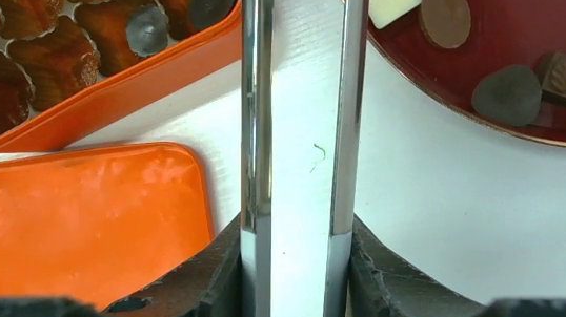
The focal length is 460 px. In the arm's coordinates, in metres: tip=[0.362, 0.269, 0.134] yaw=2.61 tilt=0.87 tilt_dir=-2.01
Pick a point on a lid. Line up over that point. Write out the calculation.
Lid: pixel (75, 223)
Where the gripper would land: (320, 189)
Offset right in the image ≈ -0.159 m
Offset up in the image ≈ -0.024 m
Image right, in the arm's axes = (cos(yaw), sin(yaw)) = (cos(2.61), sin(2.61)) = (-0.862, 0.507)
Image up, in the arm's axes = (-sin(yaw), cos(yaw)) = (-0.507, -0.862)
Move = offset right * image right + offset up * image up = -0.159 * (-0.862, 0.507) + (-0.024) * (-0.507, -0.862) = (0.149, -0.060) m
Goal = tip + move = (0.362, 0.269) + (0.149, -0.060) = (0.511, 0.209) m
Distance to move = sqrt(0.149^2 + (-0.060)^2) = 0.161 m
Lined up already (within 0.02 m)? 0.161 >= 0.02, so no
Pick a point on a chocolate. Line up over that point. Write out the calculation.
Chocolate: pixel (443, 15)
Where the gripper would land: (320, 189)
Offset right in the image ≈ 0.065 m
Offset up in the image ≈ 0.094 m
Image right, in the arm's axes = (cos(yaw), sin(yaw)) = (cos(2.61), sin(2.61)) = (-0.862, 0.507)
Image up, in the arm's axes = (-sin(yaw), cos(yaw)) = (-0.507, -0.862)
Move = offset right * image right + offset up * image up = 0.065 * (-0.862, 0.507) + 0.094 * (-0.507, -0.862) = (-0.104, -0.048) m
Goal = tip + move = (0.362, 0.269) + (-0.104, -0.048) = (0.258, 0.221) m
Distance to move = sqrt((-0.104)^2 + (-0.048)^2) = 0.115 m
Lined up already (within 0.02 m)? 0.115 >= 0.02, so no
